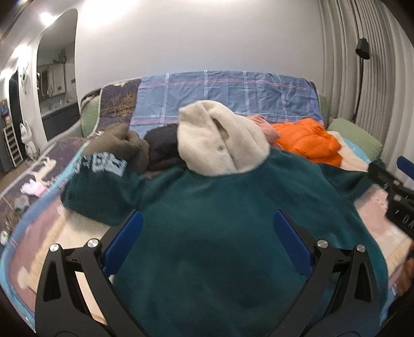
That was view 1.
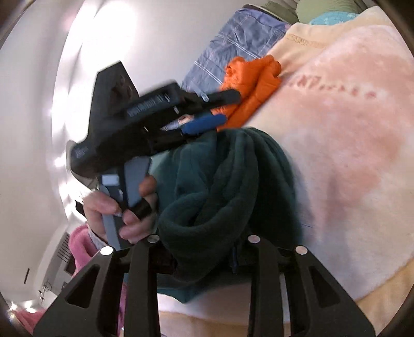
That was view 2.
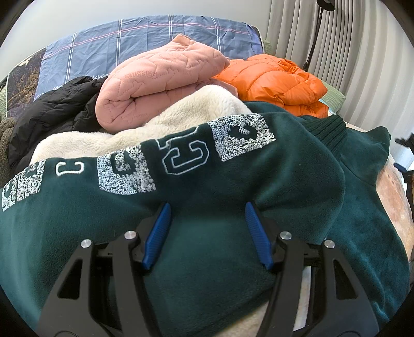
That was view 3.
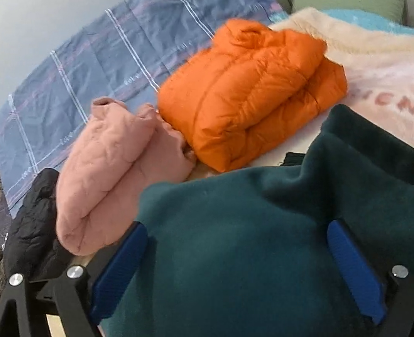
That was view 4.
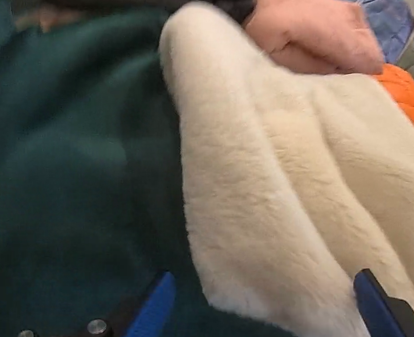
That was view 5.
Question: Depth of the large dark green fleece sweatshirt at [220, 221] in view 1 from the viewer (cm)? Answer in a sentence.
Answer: The large dark green fleece sweatshirt at [220, 221] in view 1 sits 29.9 centimeters from the camera.

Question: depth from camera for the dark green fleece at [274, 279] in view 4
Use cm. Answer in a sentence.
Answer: The range from the camera to the dark green fleece at [274, 279] in view 4 is 9.3 centimeters.

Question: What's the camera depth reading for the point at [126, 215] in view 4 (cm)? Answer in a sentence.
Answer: The point at [126, 215] in view 4 has a depth from the camera of 29.8 centimeters.

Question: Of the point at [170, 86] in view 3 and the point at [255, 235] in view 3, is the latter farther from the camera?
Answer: No

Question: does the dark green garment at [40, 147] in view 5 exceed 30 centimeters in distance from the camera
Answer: No

